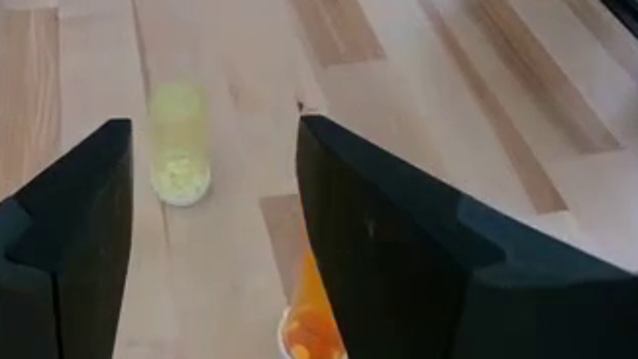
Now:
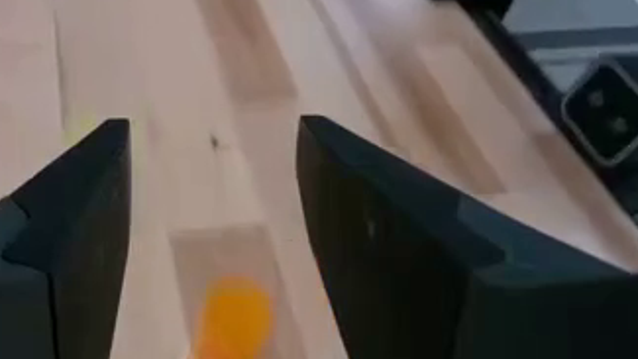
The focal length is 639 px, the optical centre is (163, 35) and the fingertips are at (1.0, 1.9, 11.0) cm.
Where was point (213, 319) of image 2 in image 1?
[311, 282]
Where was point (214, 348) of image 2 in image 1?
[313, 313]
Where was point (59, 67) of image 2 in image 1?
[138, 35]
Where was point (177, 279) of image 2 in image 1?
[271, 243]
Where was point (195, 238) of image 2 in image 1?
[286, 204]
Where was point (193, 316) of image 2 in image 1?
[290, 279]
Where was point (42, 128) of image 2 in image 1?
[123, 95]
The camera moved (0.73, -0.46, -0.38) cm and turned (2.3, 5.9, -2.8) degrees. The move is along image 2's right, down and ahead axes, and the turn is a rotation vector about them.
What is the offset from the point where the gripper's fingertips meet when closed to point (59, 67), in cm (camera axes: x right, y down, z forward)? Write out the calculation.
In image 1: (138, 35)
Lens distortion: small
Without the rotation = (138, 35) rotated by (-2.3, -5.9, 2.8) degrees = (71, 58)
Disparity in x = 71 − 59 = 12 px
Pixels from centre = 71 − 163 = -92 px
Depth = (focal length × move right − pixels from centre × move ahead) / disparity = (639 × 0.73 − (-92) × (-0.38)) / 12 = (466.47 − 34.96) / 12 = 431.51 / 12 = 36.0 cm
Right of the camera = (x − centre x) × depth / focal length = (59 − 163) × 36.0 / 639 = -5.9 cm
Down from the camera = (y − centre y) × depth / focal length = (67 − 35) × 36.0 / 639 = 1.8 cm
From the fingertips = (right, down, depth) − fingertips = (-5.9, 1.8, 36.0) − (1.0, 1.9, 11.0) = (-6.9, -0.1, 25.0) cm
Would the fingertips close on that exact spot? no
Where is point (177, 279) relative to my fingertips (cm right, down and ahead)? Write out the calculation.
In image 1: (271, 243)
Lens distortion: small
Without the rotation = (271, 243) rotated by (-2.3, -5.9, 2.8) degrees = (194, 273)
Disparity in x = 194 − 177 = 17 px
Pixels from centre = 194 − 163 = 31 px
Depth = (focal length × move right − pixels from centre × move ahead) / disparity = (639 × 0.73 − 31 × (-0.38)) / 17 = (466.47 − (-11.78)) / 17 = 478.25 / 17 = 28.1 cm
Right of the camera = (x − centre x) × depth / focal length = (177 − 163) × 28.1 / 639 = 0.6 cm
Down from the camera = (y − centre y) × depth / focal length = (279 − 35) × 28.1 / 639 = 10.7 cm
From the fingertips = (right, down, depth) − fingertips = (0.6, 10.7, 28.1) − (1.0, 1.9, 11.0) = (-0.4, 8.8, 17.1) cm
Would the fingertips close on that exact spot? no
